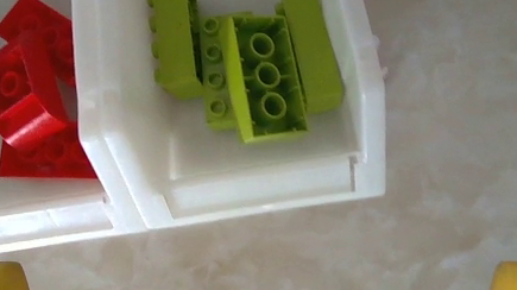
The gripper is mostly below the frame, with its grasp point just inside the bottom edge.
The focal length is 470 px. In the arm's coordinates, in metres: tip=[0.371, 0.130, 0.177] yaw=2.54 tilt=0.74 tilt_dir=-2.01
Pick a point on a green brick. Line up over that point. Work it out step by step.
Green brick: at (260, 65)
Going straight down, the gripper lands at: (303, 259)
Error right in the picture: about -0.015 m
Error up in the picture: about 0.094 m
Picture right, in the arm's axes = (cos(yaw), sin(yaw)) = (cos(2.54), sin(2.54)) = (-0.824, 0.566)
Picture up, in the arm's axes = (-sin(yaw), cos(yaw)) = (-0.566, -0.824)
Move = error right * picture right + error up * picture up = -0.015 * (-0.824, 0.566) + 0.094 * (-0.566, -0.824) = (-0.041, -0.086) m
New position = tip + move = (0.371, 0.130) + (-0.041, -0.086) = (0.330, 0.044) m
Distance to move = sqrt((-0.041)^2 + (-0.086)^2) = 0.095 m
Lined up before moving (within 0.02 m)? 0.095 >= 0.02, so no
